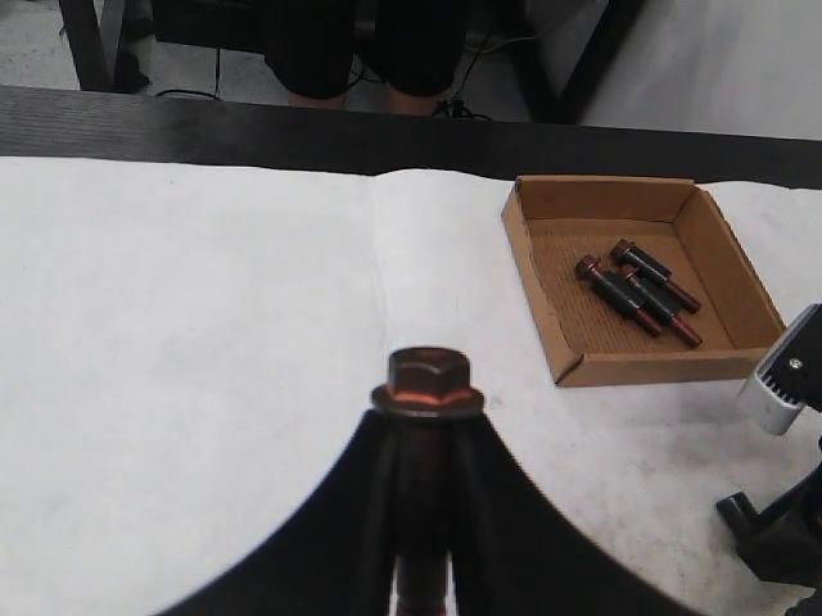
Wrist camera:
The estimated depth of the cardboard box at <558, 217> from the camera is 0.50 m.
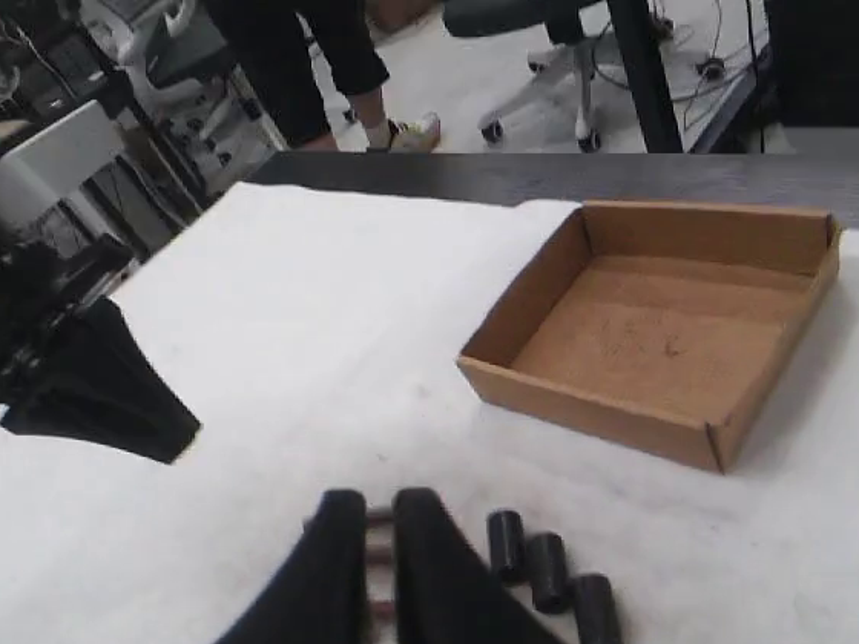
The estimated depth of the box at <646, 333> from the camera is 0.45 m.
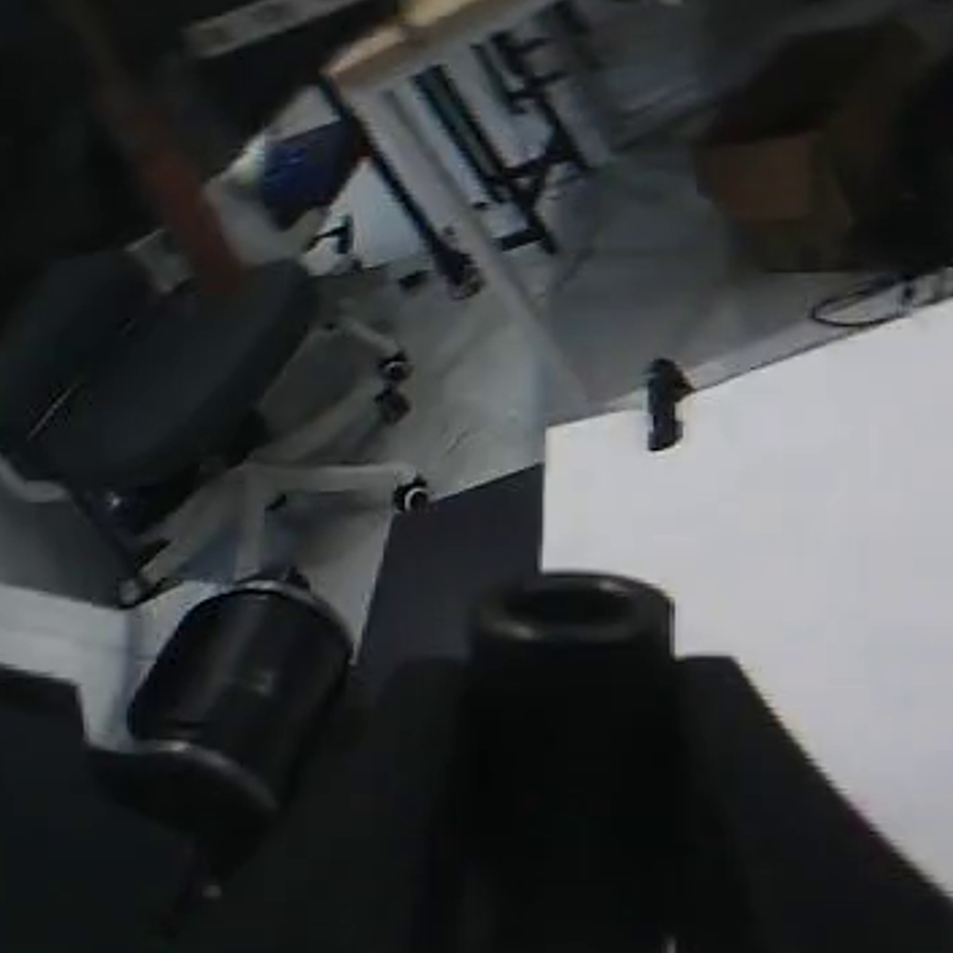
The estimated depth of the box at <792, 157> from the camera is 2.07 m.
